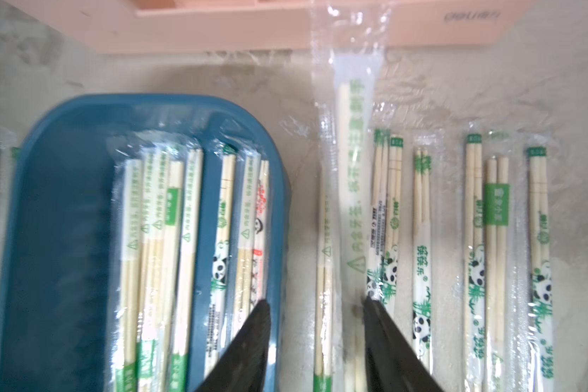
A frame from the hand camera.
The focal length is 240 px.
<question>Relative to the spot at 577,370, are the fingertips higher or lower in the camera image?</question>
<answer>Higher</answer>
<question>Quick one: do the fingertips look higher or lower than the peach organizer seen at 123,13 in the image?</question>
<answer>Lower</answer>
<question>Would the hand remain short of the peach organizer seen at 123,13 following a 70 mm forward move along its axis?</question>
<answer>Yes</answer>
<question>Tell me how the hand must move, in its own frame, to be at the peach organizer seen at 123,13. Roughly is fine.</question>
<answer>5 in left / 4 in up / 5 in forward</answer>
